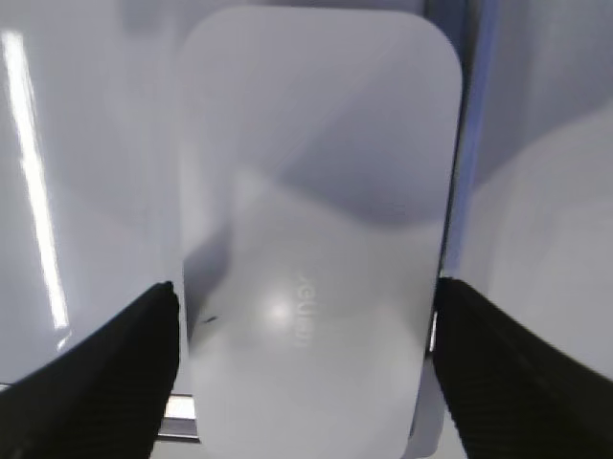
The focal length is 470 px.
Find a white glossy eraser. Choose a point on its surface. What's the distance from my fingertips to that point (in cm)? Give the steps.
Where the fingertips would meet: at (304, 310), depth ≈ 12.1 cm
White glossy eraser: at (316, 221), depth ≈ 11.0 cm
Forward = object depth − fingertip depth = 11.0 − 12.1 = -1.1 cm
Right of the fingertips ≈ 0.3 cm
Down from the fingertips ≈ -2.3 cm
Distance = √(forward² + right² + down²) = √((-1.1)² + 0.3² + (-2.3)²) = 2.6 cm
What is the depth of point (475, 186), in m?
0.151
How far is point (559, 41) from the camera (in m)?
0.134
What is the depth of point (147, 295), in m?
0.109
